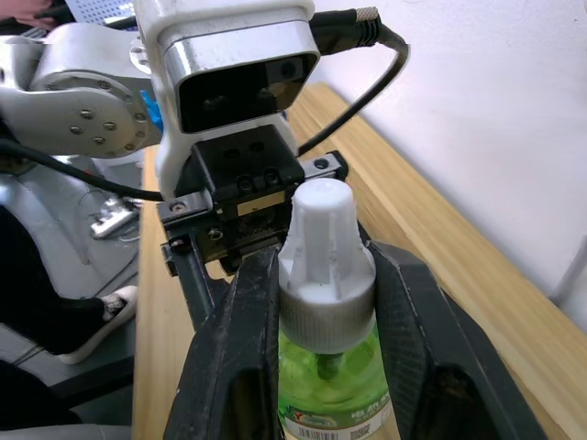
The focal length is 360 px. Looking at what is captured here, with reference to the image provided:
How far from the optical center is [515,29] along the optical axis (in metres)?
0.21

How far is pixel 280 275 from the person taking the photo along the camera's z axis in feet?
0.29

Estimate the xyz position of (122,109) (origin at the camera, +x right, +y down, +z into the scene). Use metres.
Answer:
(-0.087, -0.058, 0.181)

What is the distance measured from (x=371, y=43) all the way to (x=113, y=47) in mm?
136

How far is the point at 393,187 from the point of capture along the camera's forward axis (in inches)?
13.84

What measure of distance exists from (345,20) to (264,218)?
0.254ft

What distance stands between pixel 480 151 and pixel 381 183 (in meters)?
0.10

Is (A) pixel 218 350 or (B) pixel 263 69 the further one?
(B) pixel 263 69

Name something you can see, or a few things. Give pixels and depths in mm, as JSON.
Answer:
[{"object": "white ribbed cap", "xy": [321, 258], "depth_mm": 83}]

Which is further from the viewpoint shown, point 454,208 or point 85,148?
point 454,208

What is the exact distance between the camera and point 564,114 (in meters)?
0.20

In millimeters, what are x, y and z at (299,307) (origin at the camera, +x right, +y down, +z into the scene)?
(1, 20, 87)

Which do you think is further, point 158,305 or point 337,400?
point 158,305

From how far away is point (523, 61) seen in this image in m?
0.21

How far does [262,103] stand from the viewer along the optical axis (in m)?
0.12

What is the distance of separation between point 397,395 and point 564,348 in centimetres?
20.7

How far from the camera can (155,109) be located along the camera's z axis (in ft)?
0.52

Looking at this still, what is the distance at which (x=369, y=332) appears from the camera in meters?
0.10
